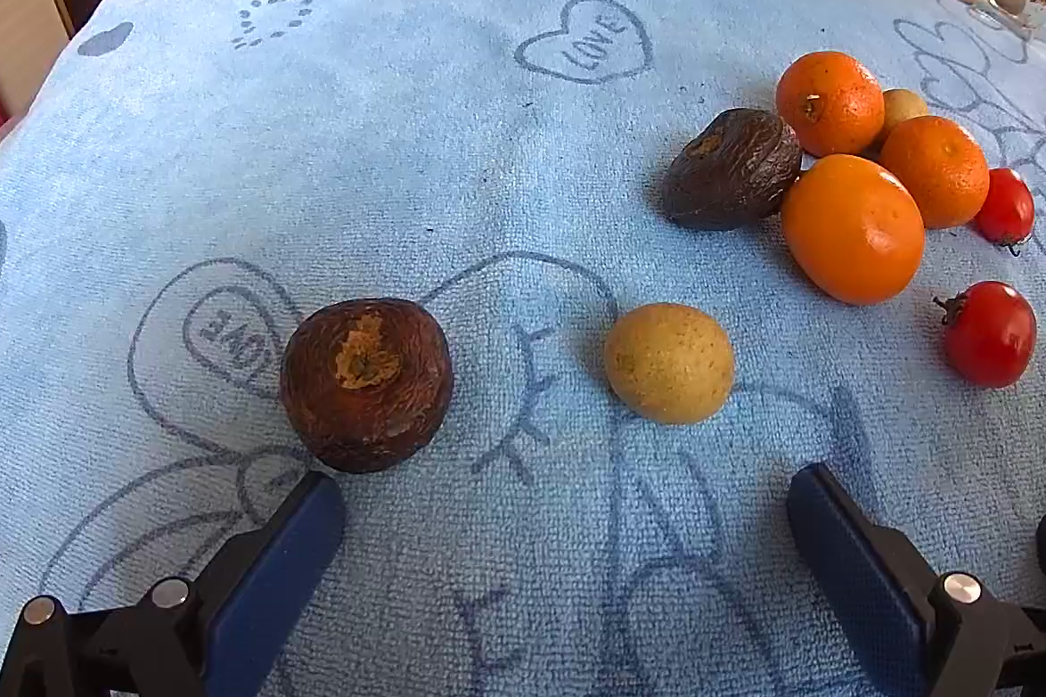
[request] Do you know how wide the yellow fruit at (670, 362) is in metres? Leave out the unit.
[reply] 0.028
[request] Say the depth of the brown wrinkled fruit at (367, 384). Measure in metres. Leave out the unit.
[reply] 0.104
[request] Which one's further back, the yellow fruit at (670, 362) or the dark fruit at (732, 168)?
[reply] dark fruit
